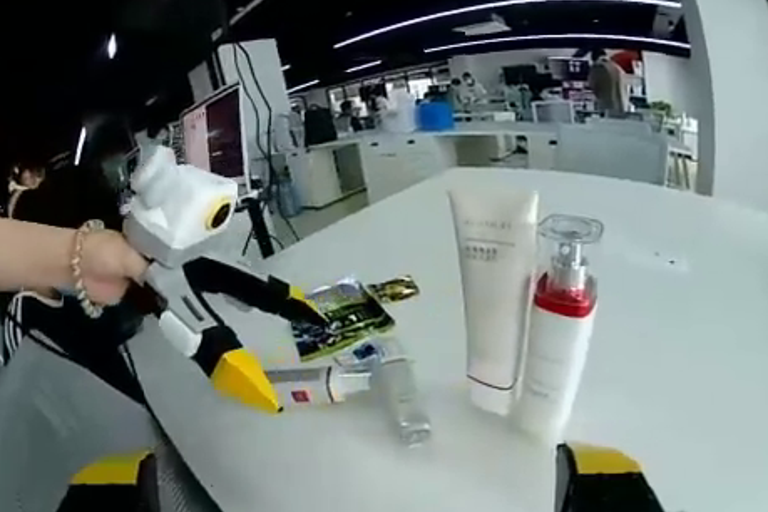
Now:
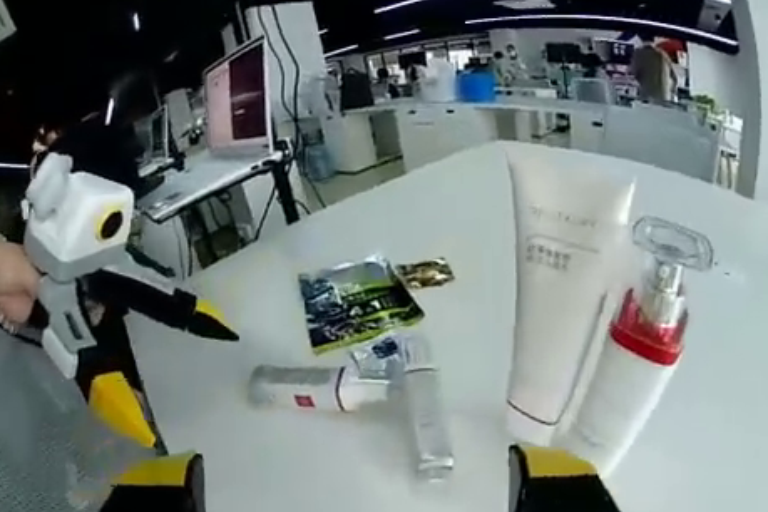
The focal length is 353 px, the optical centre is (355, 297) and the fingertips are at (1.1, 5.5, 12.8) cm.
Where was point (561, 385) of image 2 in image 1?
[508, 354]
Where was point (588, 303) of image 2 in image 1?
[514, 284]
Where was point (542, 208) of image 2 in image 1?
[472, 218]
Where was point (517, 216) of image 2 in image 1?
[457, 228]
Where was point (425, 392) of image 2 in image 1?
[401, 377]
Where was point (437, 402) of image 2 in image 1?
[412, 384]
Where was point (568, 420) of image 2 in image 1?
[520, 383]
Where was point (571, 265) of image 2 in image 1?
[498, 257]
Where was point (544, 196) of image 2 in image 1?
[473, 210]
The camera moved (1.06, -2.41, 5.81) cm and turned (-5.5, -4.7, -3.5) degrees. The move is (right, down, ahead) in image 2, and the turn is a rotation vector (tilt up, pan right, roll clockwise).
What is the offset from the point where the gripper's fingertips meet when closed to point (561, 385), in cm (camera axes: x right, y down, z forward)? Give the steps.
Match in image 1: (508, 354)
Lens distortion: too large to triangulate
Estimated depth ≈ 16.8 cm
Right of the camera ≈ 11.5 cm
Down from the camera ≈ 4.9 cm
From the fingertips = (right, down, depth) - fingertips = (11.5, 4.9, 16.8) - (1.1, 5.5, 12.8) = (10.4, -0.6, 4.0) cm
Would closing now pinch that exact spot? no
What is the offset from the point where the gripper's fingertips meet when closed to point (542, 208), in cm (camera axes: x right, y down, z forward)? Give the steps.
Match in image 1: (472, 218)
Lens distortion: too large to triangulate
Estimated depth ≈ 13.7 cm
Right of the camera ≈ 8.3 cm
Down from the camera ≈ -4.0 cm
From the fingertips = (right, down, depth) - fingertips = (8.3, -4.0, 13.7) - (1.1, 5.5, 12.8) = (7.2, -9.5, 0.9) cm
Would closing now pinch that exact spot? no
